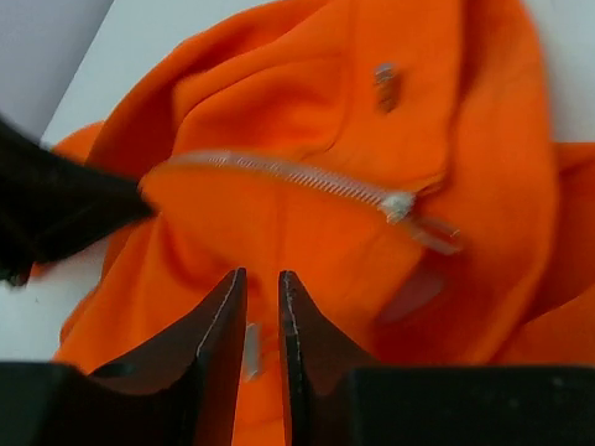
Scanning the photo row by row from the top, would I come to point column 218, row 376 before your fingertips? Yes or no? No.
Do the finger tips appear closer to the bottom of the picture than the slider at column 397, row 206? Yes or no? Yes.
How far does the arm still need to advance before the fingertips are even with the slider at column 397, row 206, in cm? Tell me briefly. The approach-axis offset between the TCP and the slider at column 397, row 206 is 5.4 centimetres.
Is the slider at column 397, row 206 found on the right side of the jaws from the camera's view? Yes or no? yes
